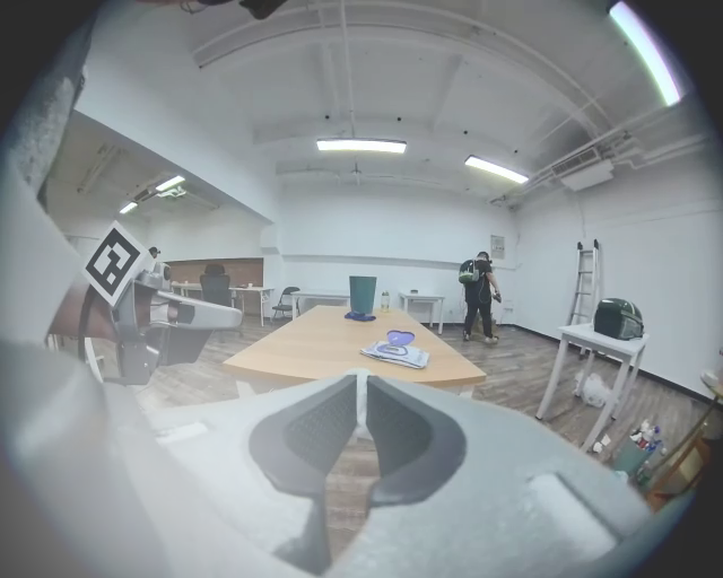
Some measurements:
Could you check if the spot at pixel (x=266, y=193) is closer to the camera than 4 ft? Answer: No
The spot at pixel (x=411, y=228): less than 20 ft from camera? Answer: Yes
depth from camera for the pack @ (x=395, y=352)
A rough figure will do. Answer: The picture puts the pack @ (x=395, y=352) at a depth of 2 ft.
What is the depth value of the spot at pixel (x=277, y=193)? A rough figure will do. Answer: Measured from the camera, the spot at pixel (x=277, y=193) is 10 ft away.
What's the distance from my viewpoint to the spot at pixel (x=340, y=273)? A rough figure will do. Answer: The camera sees the spot at pixel (x=340, y=273) at a depth of 11 ft.
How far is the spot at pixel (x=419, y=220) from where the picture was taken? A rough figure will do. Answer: The spot at pixel (x=419, y=220) has a depth from the camera of 11 ft.
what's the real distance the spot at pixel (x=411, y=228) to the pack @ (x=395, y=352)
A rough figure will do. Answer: The distance of the spot at pixel (x=411, y=228) from the pack @ (x=395, y=352) is about 11 ft.
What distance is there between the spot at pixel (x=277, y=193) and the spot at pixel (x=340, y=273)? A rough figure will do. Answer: The distance from the spot at pixel (x=277, y=193) to the spot at pixel (x=340, y=273) is 7 ft.
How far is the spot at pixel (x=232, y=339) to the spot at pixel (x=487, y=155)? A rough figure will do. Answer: The direct distance between the spot at pixel (x=232, y=339) and the spot at pixel (x=487, y=155) works out to 17 ft.
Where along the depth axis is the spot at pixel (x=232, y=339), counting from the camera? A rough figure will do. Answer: The distance from the camera to the spot at pixel (x=232, y=339) is 7 ft.
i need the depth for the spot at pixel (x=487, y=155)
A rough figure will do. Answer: Measured from the camera, the spot at pixel (x=487, y=155) is 7 ft away.
